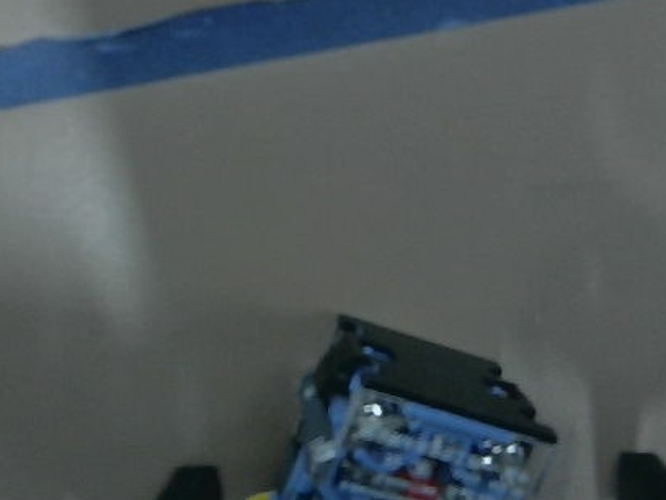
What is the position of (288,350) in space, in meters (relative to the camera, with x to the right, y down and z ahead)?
(-0.008, 0.018, 0.140)

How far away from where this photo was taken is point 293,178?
5.16 inches

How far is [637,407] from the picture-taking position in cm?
15.1

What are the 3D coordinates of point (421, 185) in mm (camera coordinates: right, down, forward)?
(16, -11, 134)

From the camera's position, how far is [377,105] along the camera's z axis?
129 mm

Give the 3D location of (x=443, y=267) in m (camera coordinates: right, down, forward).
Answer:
(0.020, 0.003, 0.138)

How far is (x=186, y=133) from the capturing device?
127 mm

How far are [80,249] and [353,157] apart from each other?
49 mm

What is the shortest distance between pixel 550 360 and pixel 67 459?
92 millimetres

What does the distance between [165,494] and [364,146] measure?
7.1cm

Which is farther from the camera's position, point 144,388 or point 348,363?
point 144,388

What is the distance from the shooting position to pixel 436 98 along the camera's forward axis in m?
0.129

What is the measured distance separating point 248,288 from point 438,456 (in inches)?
1.75

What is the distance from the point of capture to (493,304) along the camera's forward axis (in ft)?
0.464

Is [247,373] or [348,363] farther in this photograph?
[247,373]

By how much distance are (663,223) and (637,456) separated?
0.045 meters

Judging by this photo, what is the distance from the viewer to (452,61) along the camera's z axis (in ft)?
0.419

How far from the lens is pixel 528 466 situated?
4.59 inches

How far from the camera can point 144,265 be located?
5.23 inches

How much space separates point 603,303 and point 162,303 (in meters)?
0.082
